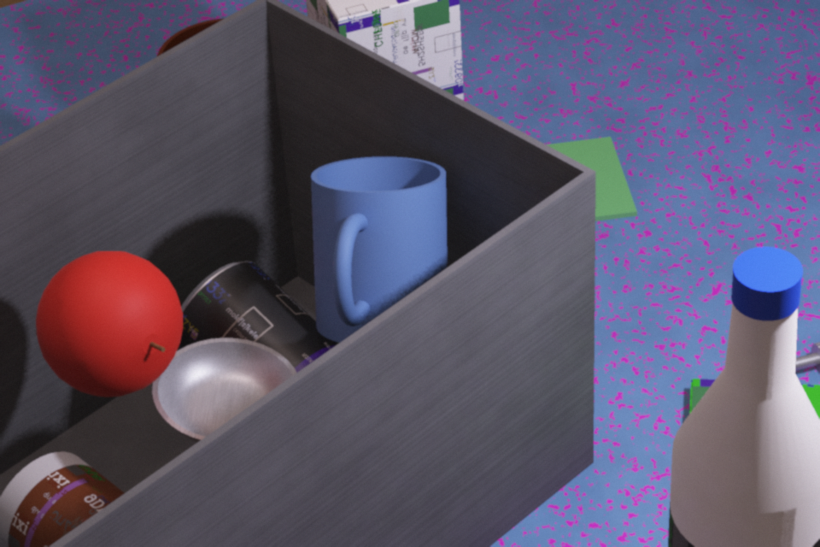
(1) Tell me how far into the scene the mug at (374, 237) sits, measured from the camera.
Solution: about 113.5 centimetres
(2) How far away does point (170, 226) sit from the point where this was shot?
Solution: about 126.9 centimetres
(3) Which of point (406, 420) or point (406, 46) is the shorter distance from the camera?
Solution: point (406, 420)
